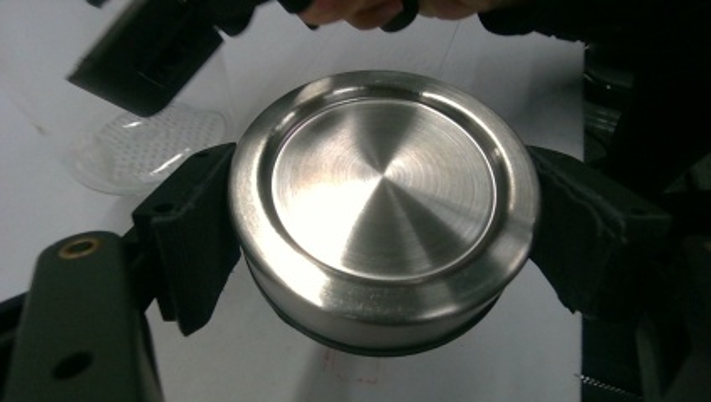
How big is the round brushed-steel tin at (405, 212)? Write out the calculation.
Real size ≈ 6.9 cm
Endpoints: (233, 212), (537, 212)
Size in the image = 537 - 233 = 304 px
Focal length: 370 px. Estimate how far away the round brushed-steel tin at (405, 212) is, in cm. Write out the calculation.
Depth = focal length * real size / size in the image = 370 * 6.9 / 304 = 8.4 cm
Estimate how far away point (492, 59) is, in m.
0.299
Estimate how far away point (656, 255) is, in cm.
7.1
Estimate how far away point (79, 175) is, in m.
0.209
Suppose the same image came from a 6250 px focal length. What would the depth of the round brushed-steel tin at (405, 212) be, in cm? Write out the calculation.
Depth = focal length * real size / size in the image = 6250 * 6.9 / 304 = 141.9 cm
